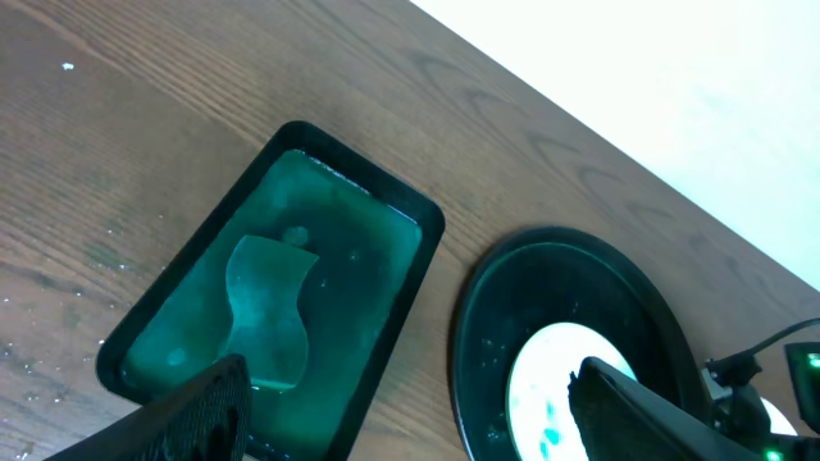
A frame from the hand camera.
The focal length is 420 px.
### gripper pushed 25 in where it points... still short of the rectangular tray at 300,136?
no

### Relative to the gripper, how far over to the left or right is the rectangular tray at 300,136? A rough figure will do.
About 4 in to the left, I think.

